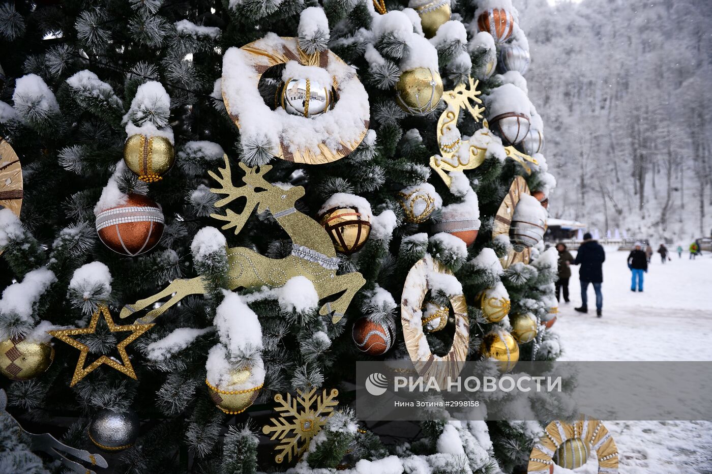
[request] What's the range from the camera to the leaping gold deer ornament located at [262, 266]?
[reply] 112.7 centimeters
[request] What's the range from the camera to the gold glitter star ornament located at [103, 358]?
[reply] 103.3 centimeters
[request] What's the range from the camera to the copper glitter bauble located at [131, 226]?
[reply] 102.8 centimeters
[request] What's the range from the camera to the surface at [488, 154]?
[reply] 161.2 centimeters
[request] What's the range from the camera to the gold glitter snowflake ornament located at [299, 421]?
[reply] 115.7 centimeters
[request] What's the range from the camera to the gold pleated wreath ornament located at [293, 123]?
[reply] 110.5 centimeters
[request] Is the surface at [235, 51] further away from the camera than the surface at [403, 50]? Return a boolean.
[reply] False
